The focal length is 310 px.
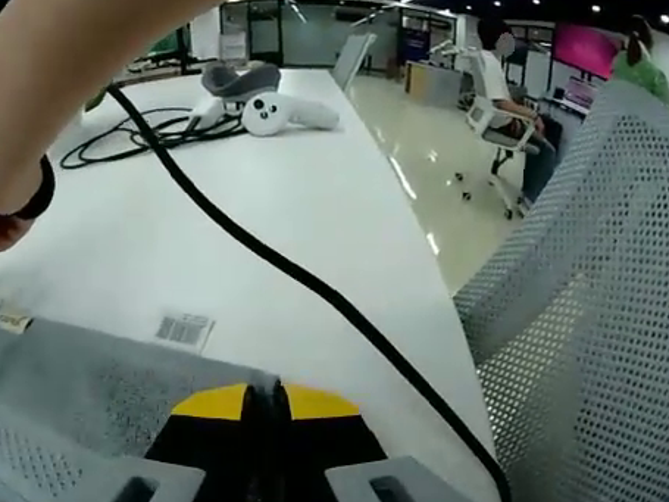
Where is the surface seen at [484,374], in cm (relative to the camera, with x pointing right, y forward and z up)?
(8.6, 14.9, -6.7)

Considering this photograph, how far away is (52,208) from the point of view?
0.734 feet

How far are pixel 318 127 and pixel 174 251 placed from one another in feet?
1.019

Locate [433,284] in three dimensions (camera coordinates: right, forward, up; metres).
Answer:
(0.062, 0.189, -0.021)

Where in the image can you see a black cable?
(306, 280)

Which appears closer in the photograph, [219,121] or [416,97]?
[219,121]

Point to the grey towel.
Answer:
(9,430)

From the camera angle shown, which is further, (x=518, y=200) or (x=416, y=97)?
(x=416, y=97)

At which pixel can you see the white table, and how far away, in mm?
(303, 212), 244 mm

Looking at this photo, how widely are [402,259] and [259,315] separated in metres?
0.102

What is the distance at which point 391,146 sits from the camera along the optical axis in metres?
2.903

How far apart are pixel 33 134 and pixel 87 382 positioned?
0.114m

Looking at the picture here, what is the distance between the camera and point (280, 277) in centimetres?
18.2

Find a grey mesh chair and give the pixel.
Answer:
(621, 327)

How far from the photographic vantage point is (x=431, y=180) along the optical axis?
7.697 ft

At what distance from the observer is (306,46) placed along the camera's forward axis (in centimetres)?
527.4

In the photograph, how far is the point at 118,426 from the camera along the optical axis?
93mm

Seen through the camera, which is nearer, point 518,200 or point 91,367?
point 91,367

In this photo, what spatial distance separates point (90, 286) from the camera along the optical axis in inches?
6.02

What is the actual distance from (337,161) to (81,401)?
0.319m

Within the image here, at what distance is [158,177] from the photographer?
0.929 feet
